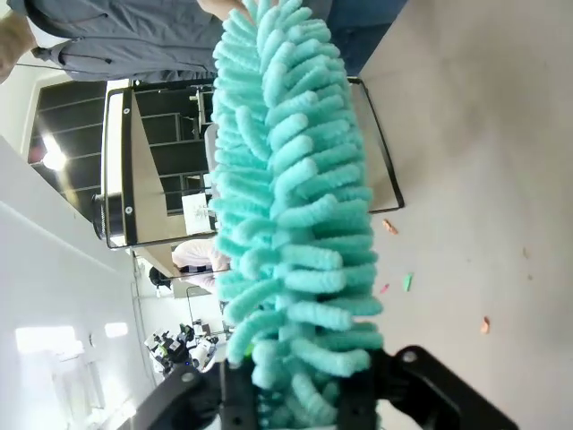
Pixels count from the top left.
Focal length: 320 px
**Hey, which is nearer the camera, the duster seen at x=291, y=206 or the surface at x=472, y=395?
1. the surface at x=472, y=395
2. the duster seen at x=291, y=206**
1. the surface at x=472, y=395

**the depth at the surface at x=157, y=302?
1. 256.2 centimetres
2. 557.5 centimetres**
2. 557.5 centimetres

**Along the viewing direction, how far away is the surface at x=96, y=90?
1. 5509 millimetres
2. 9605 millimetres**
1. 5509 millimetres

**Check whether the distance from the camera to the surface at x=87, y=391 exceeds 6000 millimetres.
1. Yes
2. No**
2. No

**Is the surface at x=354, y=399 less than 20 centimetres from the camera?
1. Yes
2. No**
1. Yes

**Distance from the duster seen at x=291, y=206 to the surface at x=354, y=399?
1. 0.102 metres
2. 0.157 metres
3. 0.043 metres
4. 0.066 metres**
4. 0.066 metres

